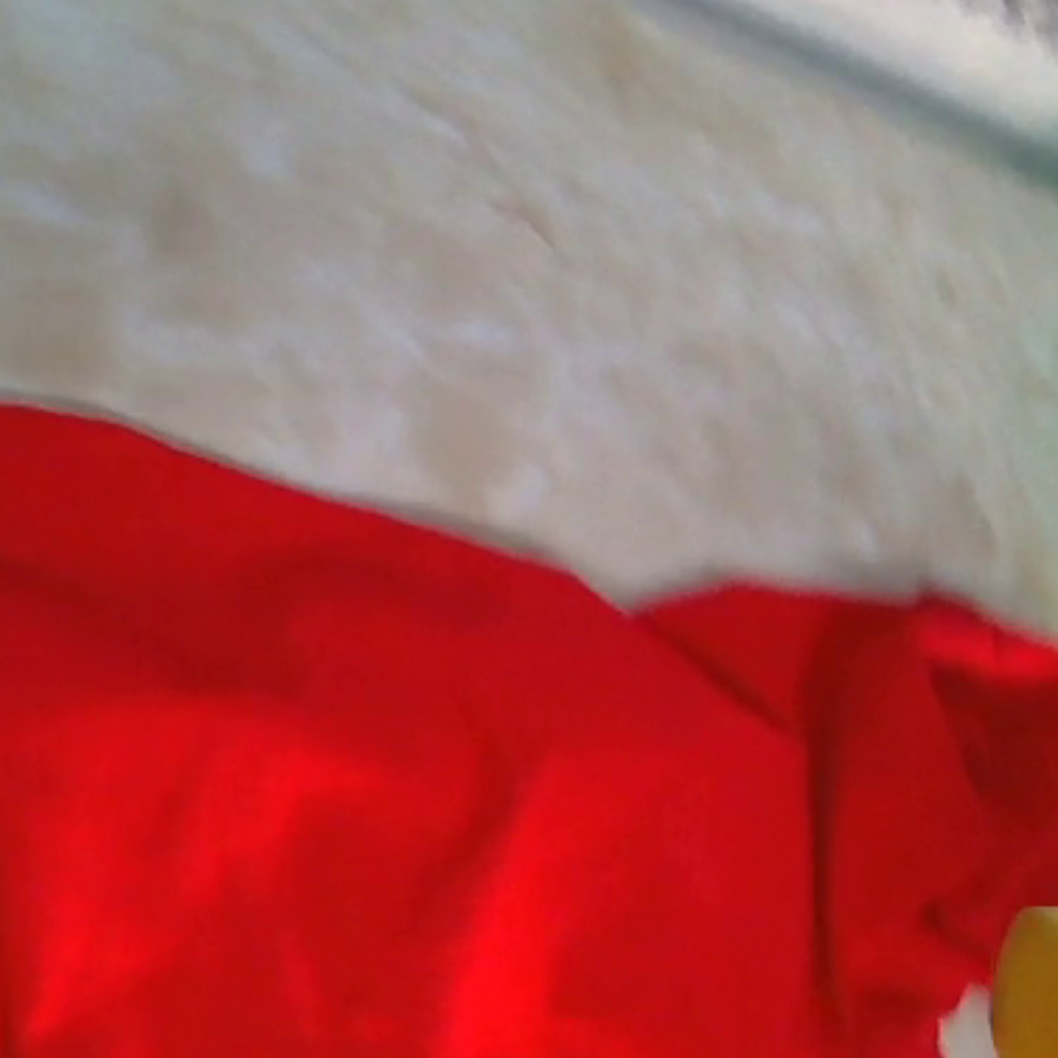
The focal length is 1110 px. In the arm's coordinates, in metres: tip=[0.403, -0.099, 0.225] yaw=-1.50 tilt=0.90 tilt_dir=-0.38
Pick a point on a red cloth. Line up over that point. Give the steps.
Red cloth: pixel (332, 868)
Going straight down, the gripper lands at: (61, 942)
Error right in the image ≈ 0.060 m
Error up in the image ≈ 0.017 m
Image right, in the arm's axes = (cos(yaw), sin(yaw)) = (cos(-1.50), sin(-1.50)) = (0.071, -0.997)
Image up, in the arm's axes = (-sin(yaw), cos(yaw)) = (0.997, 0.071)
Move = error right · image right + error up · image up = 0.060 · (0.071, -0.997) + 0.017 · (0.997, 0.071) = (0.021, -0.059) m
Target = tip + move = (0.403, -0.099) + (0.021, -0.059) = (0.424, -0.158) m
Distance to move = √(0.021² + (-0.059)²) = 0.063 m
Lined up before moving (within 0.02 m)? 0.063 ≥ 0.02, so no
